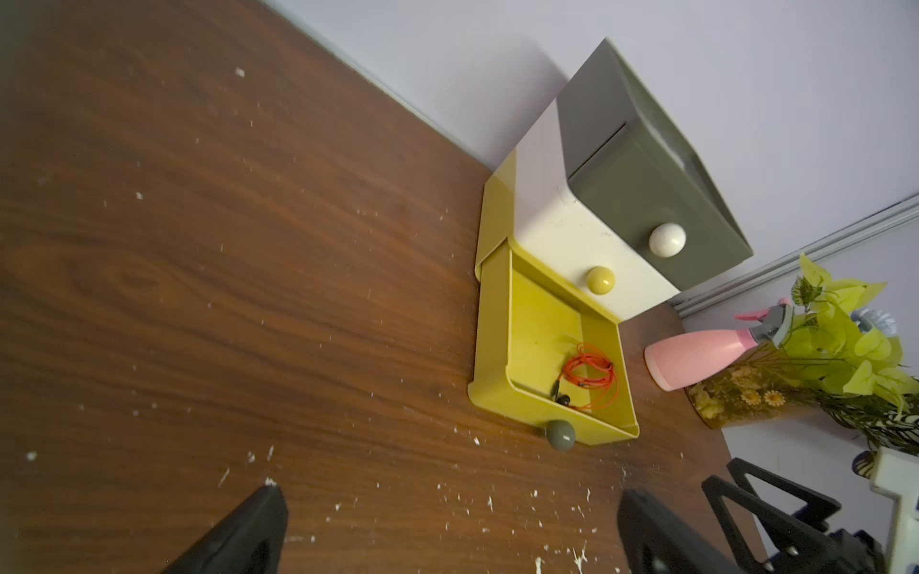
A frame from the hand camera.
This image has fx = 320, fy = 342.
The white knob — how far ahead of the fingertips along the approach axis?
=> roughly 9.1 inches
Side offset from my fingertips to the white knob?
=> 7.5 inches to the right
